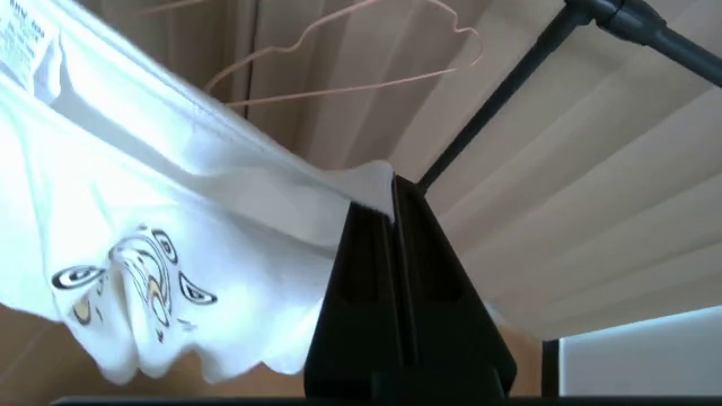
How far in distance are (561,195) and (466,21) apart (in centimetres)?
49.8

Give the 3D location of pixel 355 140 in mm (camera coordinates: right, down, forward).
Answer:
(-9, -176, 1030)

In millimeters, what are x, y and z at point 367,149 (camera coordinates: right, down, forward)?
(22, -148, 1010)

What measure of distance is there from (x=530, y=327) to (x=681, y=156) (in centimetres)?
105.0

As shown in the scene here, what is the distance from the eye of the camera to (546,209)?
37.62 inches

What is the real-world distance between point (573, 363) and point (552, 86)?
117.2 cm

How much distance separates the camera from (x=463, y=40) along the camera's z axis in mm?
676

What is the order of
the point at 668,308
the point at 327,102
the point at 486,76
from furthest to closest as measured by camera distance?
the point at 668,308 → the point at 327,102 → the point at 486,76

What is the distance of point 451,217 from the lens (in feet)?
3.670

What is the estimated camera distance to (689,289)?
103.0 cm

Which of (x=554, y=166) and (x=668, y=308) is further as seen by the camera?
(x=668, y=308)

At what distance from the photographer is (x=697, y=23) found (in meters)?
0.546

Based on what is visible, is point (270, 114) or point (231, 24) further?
point (270, 114)

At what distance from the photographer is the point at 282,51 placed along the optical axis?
0.819m

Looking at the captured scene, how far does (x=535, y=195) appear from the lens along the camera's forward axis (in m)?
0.931

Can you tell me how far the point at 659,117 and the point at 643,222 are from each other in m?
0.332

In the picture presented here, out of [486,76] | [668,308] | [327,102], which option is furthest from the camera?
[668,308]

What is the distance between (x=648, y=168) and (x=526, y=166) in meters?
0.235

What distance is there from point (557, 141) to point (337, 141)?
543mm

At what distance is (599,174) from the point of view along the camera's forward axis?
81.3 centimetres

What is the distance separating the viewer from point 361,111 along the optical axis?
93.2 cm

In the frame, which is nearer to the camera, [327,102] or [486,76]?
[486,76]

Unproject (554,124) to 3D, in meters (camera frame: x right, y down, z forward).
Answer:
(0.401, -0.162, 0.752)
